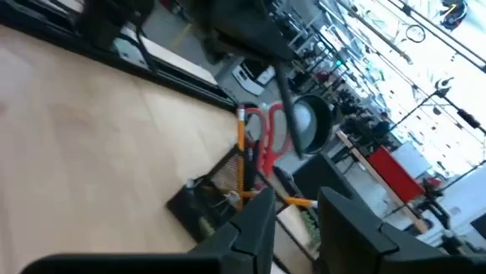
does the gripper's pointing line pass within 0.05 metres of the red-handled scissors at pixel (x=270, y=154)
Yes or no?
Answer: No
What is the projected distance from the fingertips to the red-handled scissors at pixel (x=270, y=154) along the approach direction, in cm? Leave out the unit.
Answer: 25.2
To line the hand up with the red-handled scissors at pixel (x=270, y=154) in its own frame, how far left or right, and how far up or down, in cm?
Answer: left by 0.9; down by 7.8
